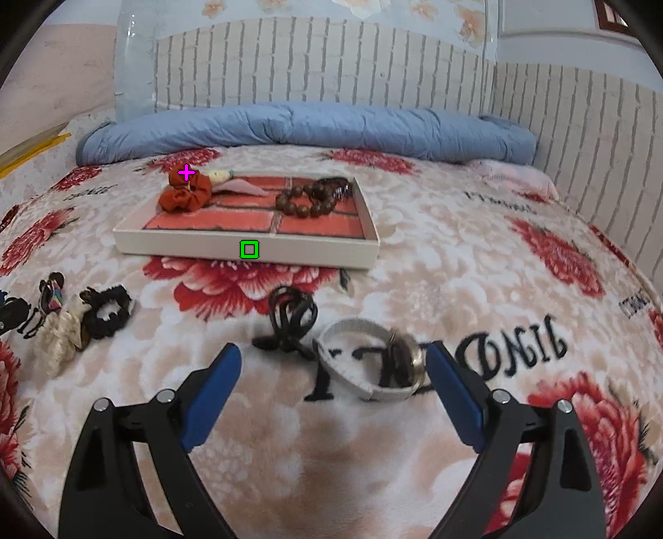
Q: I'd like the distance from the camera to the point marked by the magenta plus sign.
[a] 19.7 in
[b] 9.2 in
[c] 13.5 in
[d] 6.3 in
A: c
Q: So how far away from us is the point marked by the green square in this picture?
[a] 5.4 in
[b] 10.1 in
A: b
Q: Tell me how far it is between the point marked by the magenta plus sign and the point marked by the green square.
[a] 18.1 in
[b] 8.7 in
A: b
